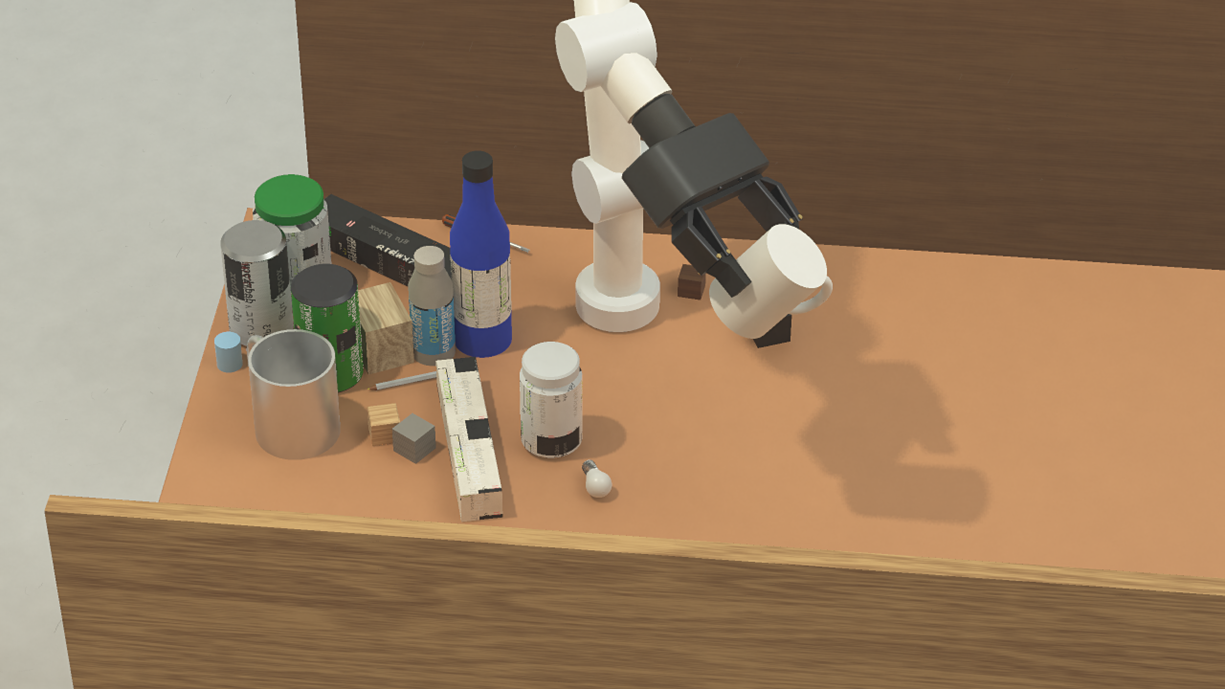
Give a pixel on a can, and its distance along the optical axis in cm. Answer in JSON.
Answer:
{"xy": [256, 279], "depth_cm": 303.2}

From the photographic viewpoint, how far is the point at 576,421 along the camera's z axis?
2.952 meters

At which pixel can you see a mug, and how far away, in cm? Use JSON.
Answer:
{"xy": [773, 282], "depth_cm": 270.5}

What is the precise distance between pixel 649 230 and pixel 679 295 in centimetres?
55.2

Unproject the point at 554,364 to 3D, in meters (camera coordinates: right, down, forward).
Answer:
(-0.056, 0.019, 2.917)

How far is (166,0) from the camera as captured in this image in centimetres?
511.7

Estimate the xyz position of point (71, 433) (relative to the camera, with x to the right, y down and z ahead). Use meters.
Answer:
(-0.770, 0.127, 4.300)

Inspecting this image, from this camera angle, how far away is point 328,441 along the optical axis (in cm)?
297.7

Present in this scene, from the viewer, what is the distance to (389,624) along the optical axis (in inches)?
101.80

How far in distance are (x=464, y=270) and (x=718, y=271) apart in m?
0.384

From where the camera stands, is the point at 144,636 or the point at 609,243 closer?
the point at 144,636

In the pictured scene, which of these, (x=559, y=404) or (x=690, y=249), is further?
(x=559, y=404)

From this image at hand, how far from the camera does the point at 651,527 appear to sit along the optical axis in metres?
2.902

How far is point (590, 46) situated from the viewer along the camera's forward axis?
2756 mm

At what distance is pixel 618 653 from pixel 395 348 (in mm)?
588

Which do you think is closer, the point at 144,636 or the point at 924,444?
the point at 144,636

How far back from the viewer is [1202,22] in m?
3.428

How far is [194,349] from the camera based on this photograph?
4.439 meters

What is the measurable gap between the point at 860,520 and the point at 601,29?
54.1 cm
